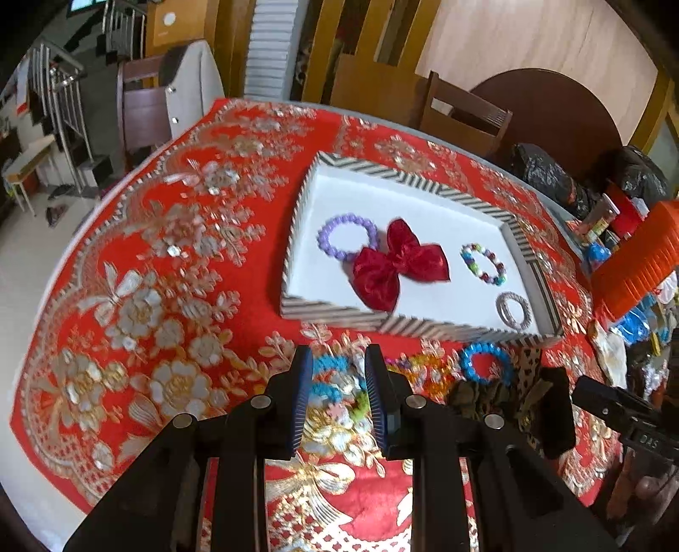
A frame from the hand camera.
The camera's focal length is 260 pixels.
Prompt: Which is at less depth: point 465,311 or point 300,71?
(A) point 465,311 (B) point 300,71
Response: A

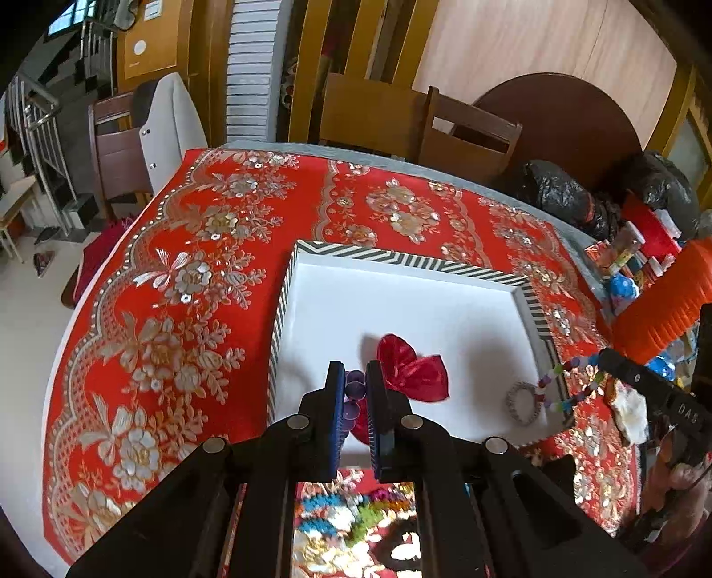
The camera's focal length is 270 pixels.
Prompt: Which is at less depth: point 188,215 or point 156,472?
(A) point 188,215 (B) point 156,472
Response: B

